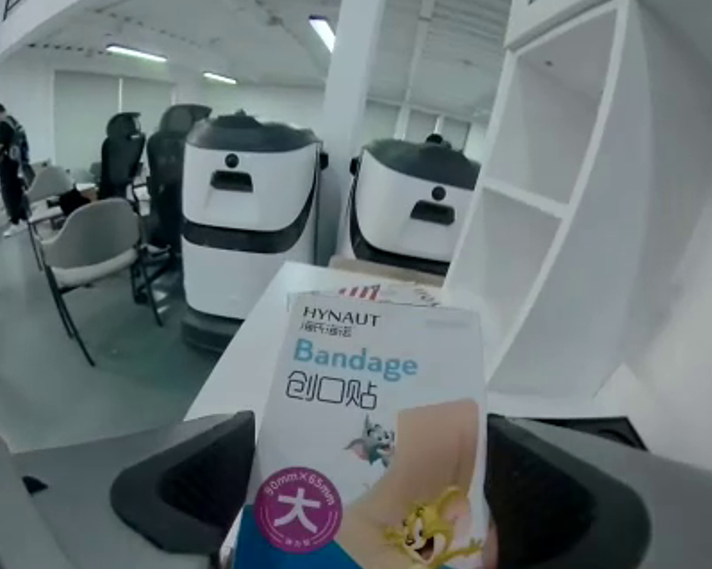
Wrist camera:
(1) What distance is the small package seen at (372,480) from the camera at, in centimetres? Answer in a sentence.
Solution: Relative to the camera, the small package seen at (372,480) sits at a depth of 9.2 centimetres.
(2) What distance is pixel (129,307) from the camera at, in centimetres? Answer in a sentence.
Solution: Relative to the camera, pixel (129,307) sits at a depth of 138.2 centimetres.
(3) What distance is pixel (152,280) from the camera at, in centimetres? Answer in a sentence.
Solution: Relative to the camera, pixel (152,280) sits at a depth of 149.6 centimetres.
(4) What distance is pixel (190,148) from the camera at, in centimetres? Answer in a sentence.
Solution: Relative to the camera, pixel (190,148) sits at a depth of 87.0 centimetres.
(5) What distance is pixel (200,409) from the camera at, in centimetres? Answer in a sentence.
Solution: Relative to the camera, pixel (200,409) sits at a depth of 25.7 centimetres.
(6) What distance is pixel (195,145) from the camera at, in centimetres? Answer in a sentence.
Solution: Relative to the camera, pixel (195,145) sits at a depth of 85.8 centimetres.
